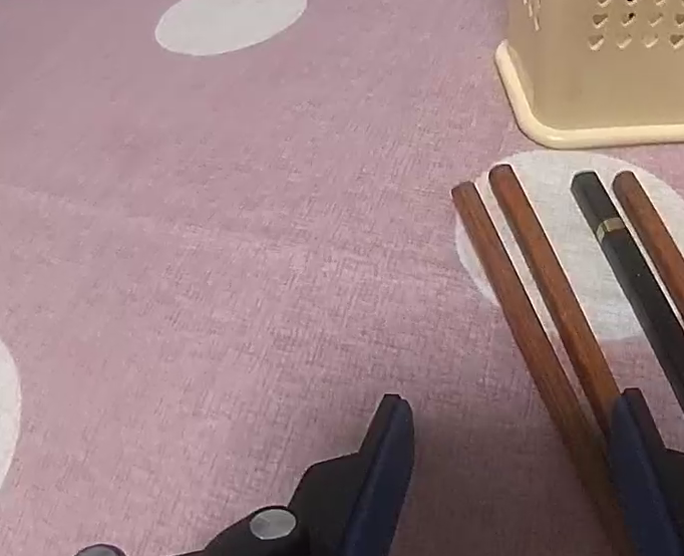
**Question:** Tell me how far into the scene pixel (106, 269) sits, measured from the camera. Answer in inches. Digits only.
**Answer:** 6.9

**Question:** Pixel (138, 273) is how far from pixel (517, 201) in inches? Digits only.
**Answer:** 4.3

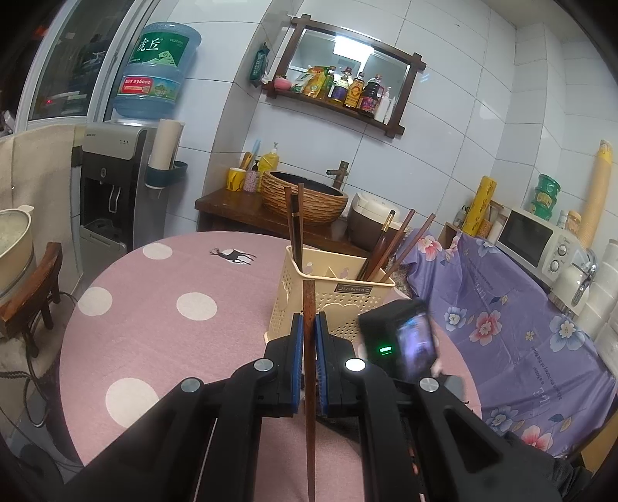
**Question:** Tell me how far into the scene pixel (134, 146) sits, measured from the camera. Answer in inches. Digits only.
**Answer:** 20.5

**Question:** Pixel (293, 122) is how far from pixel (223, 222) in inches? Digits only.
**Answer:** 26.3

